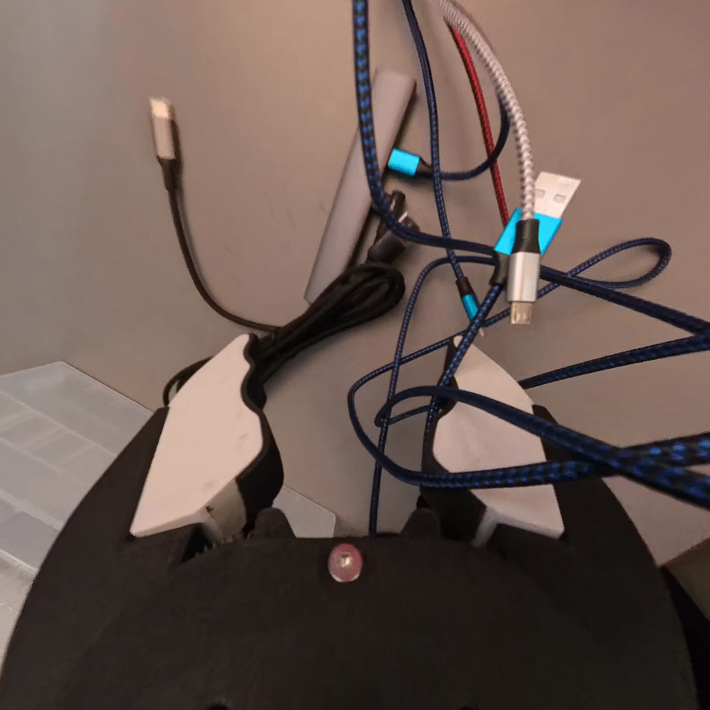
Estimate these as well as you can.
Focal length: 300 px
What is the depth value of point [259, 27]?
About 15.1cm
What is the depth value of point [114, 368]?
About 24.3cm
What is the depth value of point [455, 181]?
About 15.9cm
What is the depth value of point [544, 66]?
About 13.8cm
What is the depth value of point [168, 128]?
About 17.0cm
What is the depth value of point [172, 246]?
About 19.9cm
